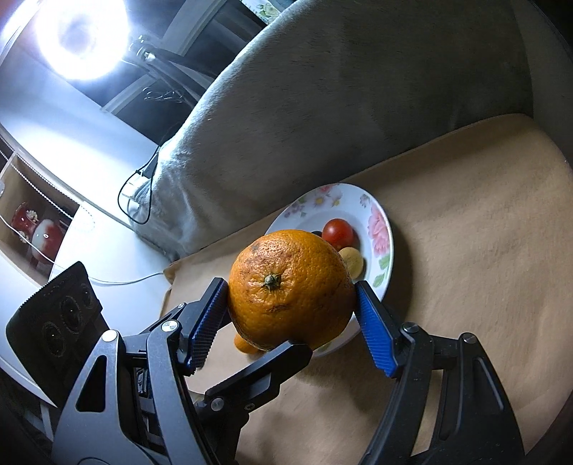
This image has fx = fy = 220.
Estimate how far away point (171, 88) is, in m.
0.288
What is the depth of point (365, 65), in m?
0.131
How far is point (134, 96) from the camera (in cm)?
63.9
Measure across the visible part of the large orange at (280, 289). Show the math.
Real span ≈ 6.3 cm
Opposite edges: (229, 291), (354, 288)
Span in the image = √((354 - 229)² + (291 - 288)²) = 125 px
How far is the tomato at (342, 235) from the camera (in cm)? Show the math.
Real span ≈ 3.1 cm
Opposite edges: (326, 223), (352, 244)
Span in the image = √((352 - 326)² + (244 - 223)²) = 33 px
Distance from the camera = focal length · real span / span in the image = 220 · 3.1 / 33 = 20.7 cm
